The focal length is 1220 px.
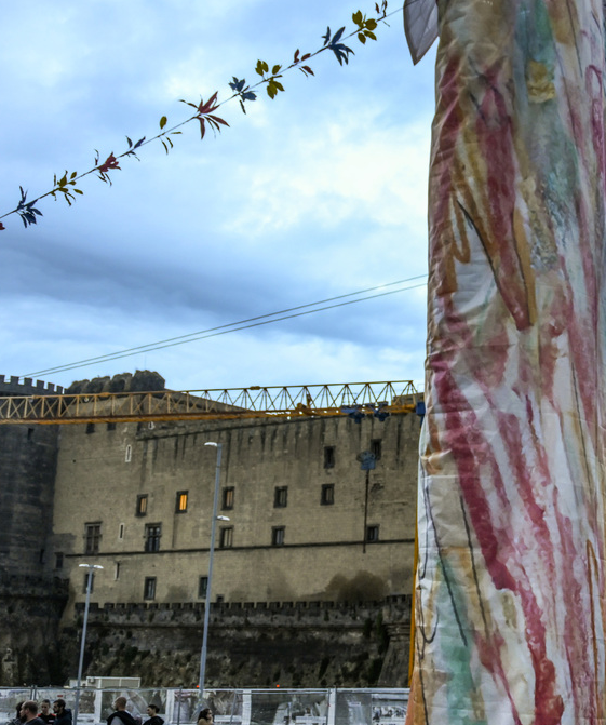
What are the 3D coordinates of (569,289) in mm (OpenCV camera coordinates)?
(2235, -615, 10160)

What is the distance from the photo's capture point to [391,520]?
53.4 meters

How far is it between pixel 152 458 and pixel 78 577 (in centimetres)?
732

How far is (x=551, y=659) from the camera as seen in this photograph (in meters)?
9.38

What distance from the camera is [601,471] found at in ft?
33.8

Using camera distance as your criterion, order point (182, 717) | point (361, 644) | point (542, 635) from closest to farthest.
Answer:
point (542, 635)
point (182, 717)
point (361, 644)

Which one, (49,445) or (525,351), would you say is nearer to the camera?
(525,351)

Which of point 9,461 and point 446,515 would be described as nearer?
point 446,515

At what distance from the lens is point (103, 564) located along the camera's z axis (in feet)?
209

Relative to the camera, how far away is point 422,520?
9.90 m

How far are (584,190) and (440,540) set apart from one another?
3.29 m

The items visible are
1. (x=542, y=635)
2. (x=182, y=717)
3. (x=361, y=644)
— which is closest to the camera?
(x=542, y=635)

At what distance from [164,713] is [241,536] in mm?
26328

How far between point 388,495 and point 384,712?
24279mm

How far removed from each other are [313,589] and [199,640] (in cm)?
568

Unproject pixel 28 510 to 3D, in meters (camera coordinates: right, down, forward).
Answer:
(-14.51, 7.83, 65.33)

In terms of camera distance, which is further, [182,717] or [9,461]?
[9,461]

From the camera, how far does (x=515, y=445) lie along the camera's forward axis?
9.73 meters

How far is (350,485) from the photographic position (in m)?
55.3

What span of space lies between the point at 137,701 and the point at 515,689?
71.8 feet

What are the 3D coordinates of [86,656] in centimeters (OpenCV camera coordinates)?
(-1050, 1430, 5997)

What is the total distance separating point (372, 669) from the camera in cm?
4909

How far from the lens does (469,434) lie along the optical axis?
386 inches
